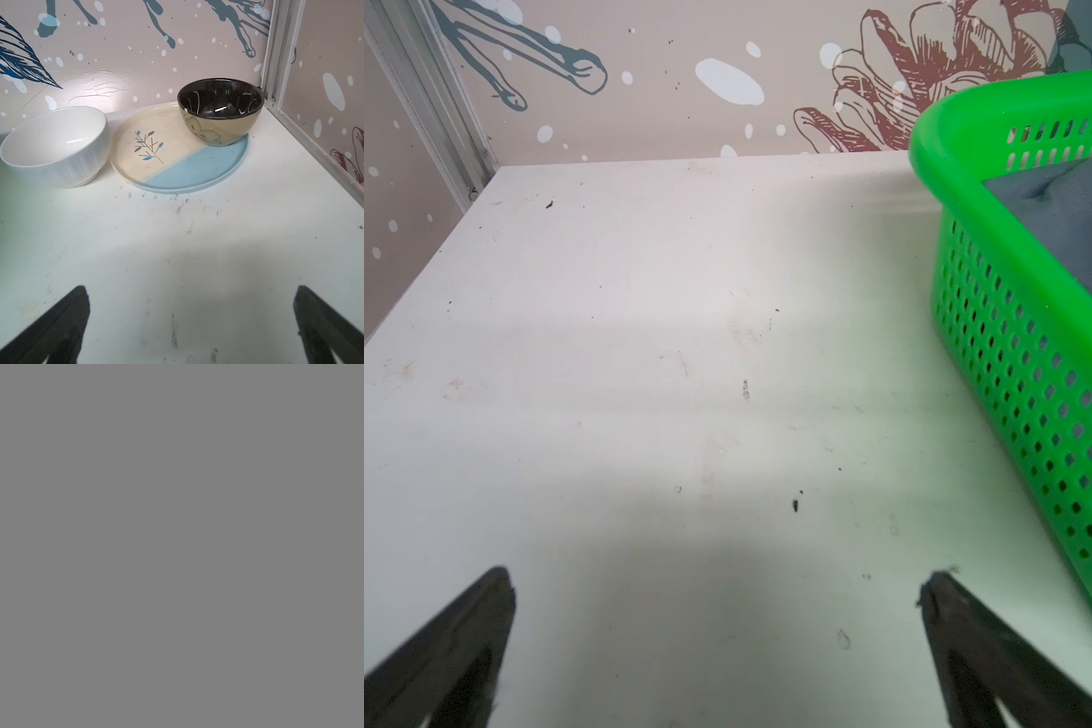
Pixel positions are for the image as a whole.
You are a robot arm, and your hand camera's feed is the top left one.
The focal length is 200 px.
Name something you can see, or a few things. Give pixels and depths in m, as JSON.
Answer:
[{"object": "white bowl", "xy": [56, 148], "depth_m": 0.304}, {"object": "dark bowl", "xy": [219, 110], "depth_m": 0.316}]

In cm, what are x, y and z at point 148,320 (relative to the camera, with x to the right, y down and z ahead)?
(-2.6, 10.2, 16.4)

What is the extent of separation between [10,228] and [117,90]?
0.975 ft

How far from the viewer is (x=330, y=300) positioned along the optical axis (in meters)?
0.16

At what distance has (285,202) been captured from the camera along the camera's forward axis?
23.2 cm

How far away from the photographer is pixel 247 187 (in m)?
0.25

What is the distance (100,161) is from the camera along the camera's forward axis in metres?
0.26

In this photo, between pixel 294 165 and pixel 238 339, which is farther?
pixel 294 165

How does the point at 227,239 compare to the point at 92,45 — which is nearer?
the point at 227,239

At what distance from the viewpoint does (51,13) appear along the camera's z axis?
336 millimetres

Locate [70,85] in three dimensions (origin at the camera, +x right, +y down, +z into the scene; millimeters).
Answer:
(-216, -176, 405)

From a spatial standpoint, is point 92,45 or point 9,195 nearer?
point 9,195

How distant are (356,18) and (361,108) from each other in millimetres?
105

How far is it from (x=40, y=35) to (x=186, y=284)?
43.6 centimetres

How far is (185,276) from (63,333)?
11.8cm

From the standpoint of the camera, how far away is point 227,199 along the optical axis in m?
0.24

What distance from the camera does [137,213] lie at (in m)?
0.23

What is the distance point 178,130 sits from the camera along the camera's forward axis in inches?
12.87
